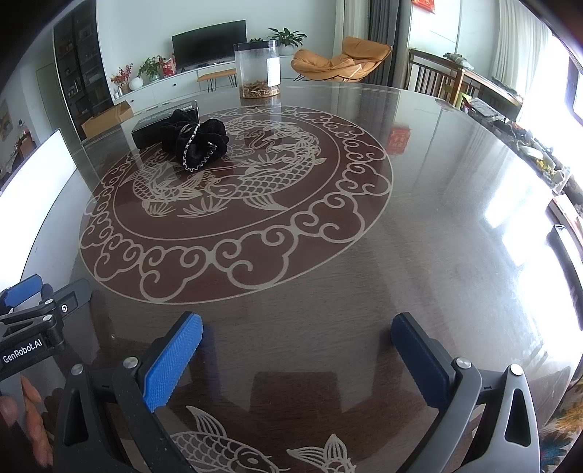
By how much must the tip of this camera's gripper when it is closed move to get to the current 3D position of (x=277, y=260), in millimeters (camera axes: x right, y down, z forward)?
(-12, -30, 10)

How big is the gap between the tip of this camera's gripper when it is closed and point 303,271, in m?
0.025

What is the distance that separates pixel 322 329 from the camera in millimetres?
113

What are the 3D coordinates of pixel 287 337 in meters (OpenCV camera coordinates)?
(-0.004, 0.045, 0.111)

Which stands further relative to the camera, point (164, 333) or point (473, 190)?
point (473, 190)

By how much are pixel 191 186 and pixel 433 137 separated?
1.113ft

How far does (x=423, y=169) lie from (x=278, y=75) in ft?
1.071

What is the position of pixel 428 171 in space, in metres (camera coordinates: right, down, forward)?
(0.146, -0.086, 0.204)

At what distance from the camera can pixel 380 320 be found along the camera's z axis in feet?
0.378

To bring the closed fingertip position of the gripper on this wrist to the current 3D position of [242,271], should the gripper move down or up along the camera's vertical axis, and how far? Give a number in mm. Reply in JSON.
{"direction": "up", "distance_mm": 23}

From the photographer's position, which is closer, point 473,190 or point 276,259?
point 276,259

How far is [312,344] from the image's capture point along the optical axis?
10.9 centimetres

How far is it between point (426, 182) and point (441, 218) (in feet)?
0.167

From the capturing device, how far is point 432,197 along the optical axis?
0.178 meters

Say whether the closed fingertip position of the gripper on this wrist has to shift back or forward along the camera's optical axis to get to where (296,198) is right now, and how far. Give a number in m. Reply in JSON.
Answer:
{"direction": "forward", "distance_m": 0.043}

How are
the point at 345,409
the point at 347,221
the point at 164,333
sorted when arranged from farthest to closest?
1. the point at 347,221
2. the point at 164,333
3. the point at 345,409

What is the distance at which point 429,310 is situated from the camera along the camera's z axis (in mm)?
117

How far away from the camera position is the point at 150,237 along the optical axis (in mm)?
151

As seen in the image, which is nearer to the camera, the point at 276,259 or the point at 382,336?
the point at 382,336

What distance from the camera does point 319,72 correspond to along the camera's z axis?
4.563 feet

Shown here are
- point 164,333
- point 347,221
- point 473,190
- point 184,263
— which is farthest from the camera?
point 473,190

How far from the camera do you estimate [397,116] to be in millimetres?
308

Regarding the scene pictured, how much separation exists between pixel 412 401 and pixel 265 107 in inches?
15.66

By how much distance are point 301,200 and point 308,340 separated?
0.104m

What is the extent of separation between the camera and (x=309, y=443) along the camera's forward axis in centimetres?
7.7

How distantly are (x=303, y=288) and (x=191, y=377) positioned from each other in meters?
0.081

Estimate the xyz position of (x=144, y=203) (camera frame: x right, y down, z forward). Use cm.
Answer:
(-14.1, -4.4, 17.5)
